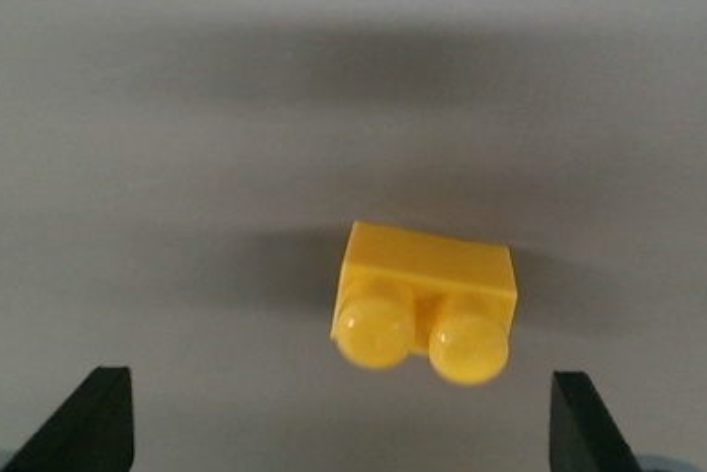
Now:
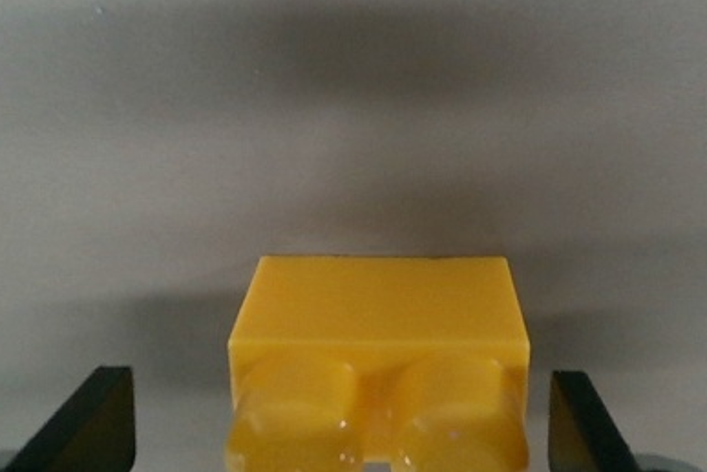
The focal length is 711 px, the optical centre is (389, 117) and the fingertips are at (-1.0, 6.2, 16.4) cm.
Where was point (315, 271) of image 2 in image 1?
[389, 235]
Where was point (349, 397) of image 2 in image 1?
[409, 307]
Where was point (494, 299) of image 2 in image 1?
[498, 267]
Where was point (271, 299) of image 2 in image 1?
[364, 246]
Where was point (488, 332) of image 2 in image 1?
[493, 284]
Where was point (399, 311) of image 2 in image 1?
[441, 266]
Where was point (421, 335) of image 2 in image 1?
[453, 280]
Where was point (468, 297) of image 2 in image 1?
[482, 264]
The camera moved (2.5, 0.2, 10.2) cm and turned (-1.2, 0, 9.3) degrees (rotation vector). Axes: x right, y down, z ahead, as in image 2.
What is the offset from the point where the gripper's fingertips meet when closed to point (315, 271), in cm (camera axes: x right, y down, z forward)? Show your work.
In image 1: (389, 235)
Lens distortion: small
With the camera's turn undone = (389, 235) rotated by (1.2, 0, -9.3) degrees = (407, 218)
Disparity in x = 407 − 315 = 92 px
Pixels from centre = 407 − 389 = 18 px
Depth = (focal length × move right − pixels from centre × move ahead) ÷ disparity = (711 × 2.5 − 18 × 10.2) ÷ 92 = (1777.5 − 183.6) ÷ 92 = 1593.9 ÷ 92 = 17.3 cm
Right of the camera = (x − centre x) × depth ÷ focal length = (315 − 389) × 17.3 ÷ 711 = -1.8 cm
Down from the camera = (y − centre y) × depth ÷ focal length = (271 − 117) × 17.3 ÷ 711 = 3.7 cm
From the fingertips = (right, down, depth) − fingertips = (-1.8, 3.7, 17.3) − (-1.0, 6.2, 16.4) = (-0.8, -2.5, 0.9) cm
If I closed now, would that point be between the fingertips? no
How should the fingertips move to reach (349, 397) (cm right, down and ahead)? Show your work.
In image 1: (409, 307)
Lens distortion: small
With the camera's turn undone = (409, 307) rotated by (1.2, 0, -9.3) degrees = (438, 286)
Disparity in y = 286 − 397 = -111 px
Pixels from centre = 286 − 117 = 169 px
Depth = (focal length × move down − pixels from centre × move ahead) ÷ disparity = (711 × 0.2 − 169 × 10.2) ÷ (-111) = (142.2 − 1723.8) ÷ (-111) = -1581.6 ÷ (-111) = 14.2 cm
Right of the camera = (x − centre x) × depth ÷ focal length = (349 − 389) × 14.2 ÷ 711 = -0.8 cm
Down from the camera = (y − centre y) × depth ÷ focal length = (397 − 117) × 14.2 ÷ 711 = 5.6 cm
From the fingertips = (right, down, depth) − fingertips = (-0.8, 5.6, 14.2) − (-1.0, 6.2, 16.4) = (0.2, -0.6, -2.2) cm
If I closed now, would that point be between the fingertips? yes
